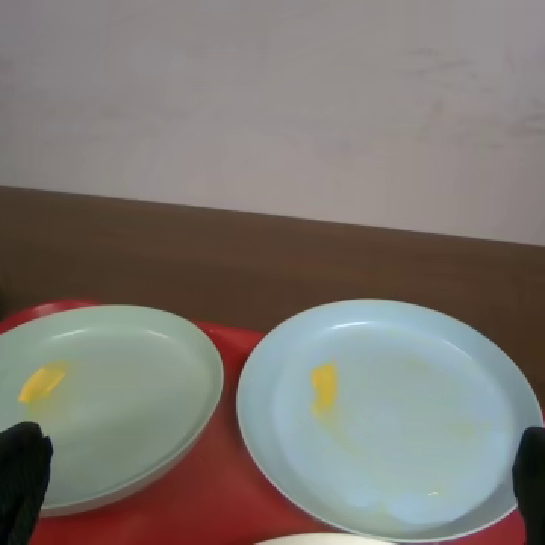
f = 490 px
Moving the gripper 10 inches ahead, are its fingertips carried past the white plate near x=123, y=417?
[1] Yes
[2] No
1
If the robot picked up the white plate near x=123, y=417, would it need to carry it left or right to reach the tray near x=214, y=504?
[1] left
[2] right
2
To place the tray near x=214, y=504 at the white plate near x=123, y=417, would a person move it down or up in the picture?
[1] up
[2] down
1
